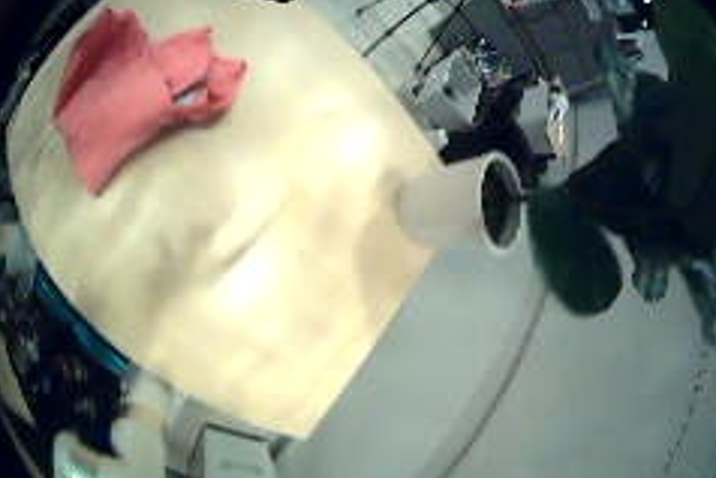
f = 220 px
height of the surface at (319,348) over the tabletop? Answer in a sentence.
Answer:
Its height is 0.0cm.
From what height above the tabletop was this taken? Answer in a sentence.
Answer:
It's 41.0cm up.
